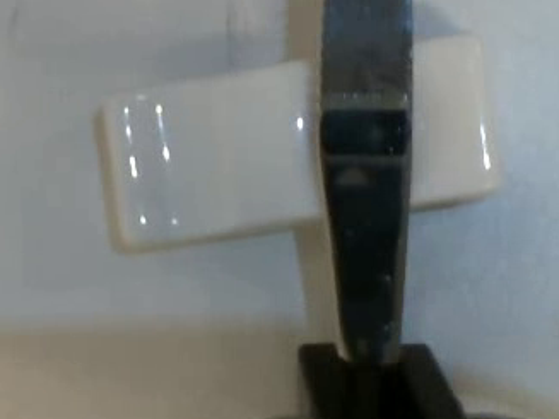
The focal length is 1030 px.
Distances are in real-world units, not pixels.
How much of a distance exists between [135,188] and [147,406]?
0.05m

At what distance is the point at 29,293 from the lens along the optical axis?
21.1cm

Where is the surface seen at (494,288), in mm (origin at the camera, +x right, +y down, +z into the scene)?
(42, 16, 210)

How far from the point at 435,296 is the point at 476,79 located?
4.4 centimetres

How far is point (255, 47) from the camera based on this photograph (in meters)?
0.21

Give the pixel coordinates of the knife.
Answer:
(370,108)

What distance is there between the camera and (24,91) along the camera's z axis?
21.3 centimetres

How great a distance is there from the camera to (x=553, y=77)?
8.29 inches

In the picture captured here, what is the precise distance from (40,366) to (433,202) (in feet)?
0.28

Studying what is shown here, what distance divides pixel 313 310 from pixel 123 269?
40 mm

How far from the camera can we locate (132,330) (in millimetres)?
211

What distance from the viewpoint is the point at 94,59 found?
0.697 ft

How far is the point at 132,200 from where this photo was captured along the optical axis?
198 mm

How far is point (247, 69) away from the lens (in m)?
0.21

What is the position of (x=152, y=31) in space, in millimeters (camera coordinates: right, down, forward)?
(-26, -37, 212)
